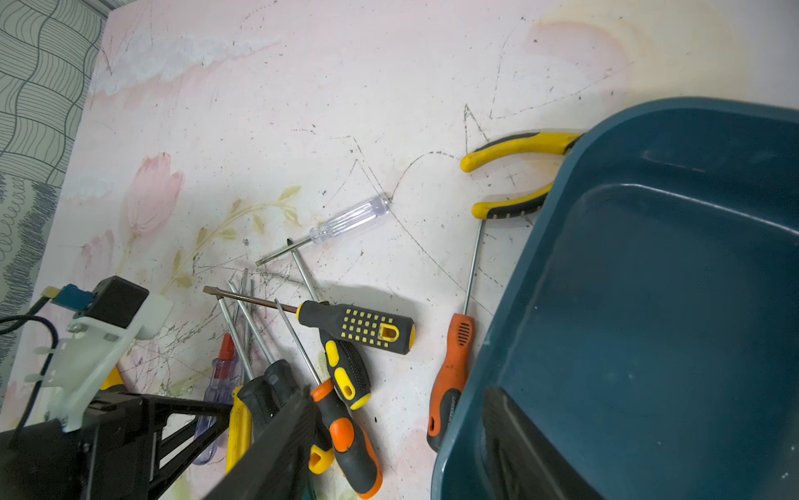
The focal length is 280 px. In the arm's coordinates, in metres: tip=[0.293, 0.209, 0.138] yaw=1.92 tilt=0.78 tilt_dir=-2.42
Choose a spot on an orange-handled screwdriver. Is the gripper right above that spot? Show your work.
Orange-handled screwdriver: at (453, 367)
Where the gripper would land: (448, 365)
Gap right in the image: about 0.003 m
Gap up in the image: about -0.002 m
Image right, in the arm's axes = (cos(yaw), sin(yaw)) = (cos(1.92), sin(1.92)) = (-0.342, 0.940)
Image up, in the arm's axes = (-sin(yaw), cos(yaw)) = (-0.940, -0.342)
Move = gap right * image right + gap up * image up = 0.003 * (-0.342, 0.940) + (-0.002) * (-0.940, -0.342) = (0.001, 0.004) m
New position = tip + move = (0.293, 0.209) + (0.001, 0.004) = (0.294, 0.213) m
Length of the move = sqrt(0.001^2 + 0.004^2) = 0.004 m
Lined up (within 0.02 m)? 0.004 < 0.02, so yes
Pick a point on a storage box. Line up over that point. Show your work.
Storage box: at (669, 324)
Where the gripper would land: (448, 365)
Gap right in the image: about 0.133 m
Gap up in the image: about 0.026 m
Image right, in the arm's axes = (cos(yaw), sin(yaw)) = (cos(1.92), sin(1.92)) = (-0.342, 0.940)
Image up, in the arm's axes = (-sin(yaw), cos(yaw)) = (-0.940, -0.342)
Move = gap right * image right + gap up * image up = 0.133 * (-0.342, 0.940) + 0.026 * (-0.940, -0.342) = (-0.070, 0.116) m
New position = tip + move = (0.293, 0.209) + (-0.070, 0.116) = (0.223, 0.325) m
Length of the move = sqrt((-0.070)^2 + 0.116^2) = 0.135 m
Lined up to begin with (within 0.02 m)? 0.135 >= 0.02, so no
